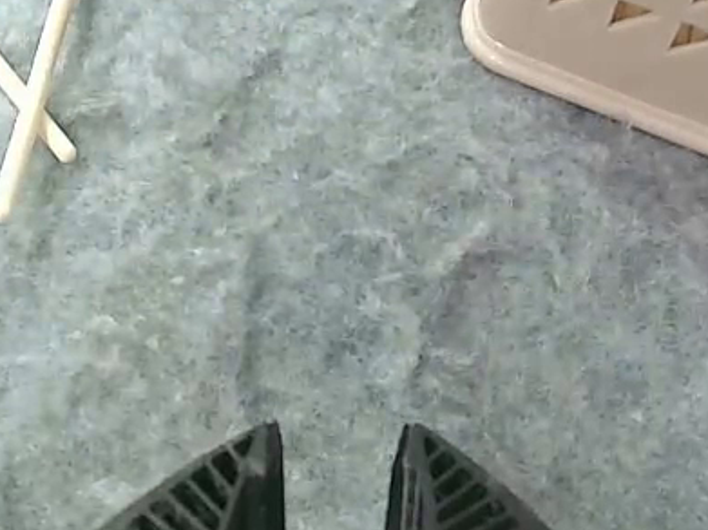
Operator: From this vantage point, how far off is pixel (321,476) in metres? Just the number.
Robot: 0.194
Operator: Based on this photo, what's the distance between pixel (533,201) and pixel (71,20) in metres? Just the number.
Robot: 0.152
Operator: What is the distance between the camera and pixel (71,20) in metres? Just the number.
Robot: 0.258
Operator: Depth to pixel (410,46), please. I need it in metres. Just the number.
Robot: 0.249
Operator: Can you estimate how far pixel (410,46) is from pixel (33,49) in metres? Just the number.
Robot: 0.115
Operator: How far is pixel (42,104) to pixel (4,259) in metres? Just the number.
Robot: 0.050
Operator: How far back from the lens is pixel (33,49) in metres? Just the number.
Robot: 0.254
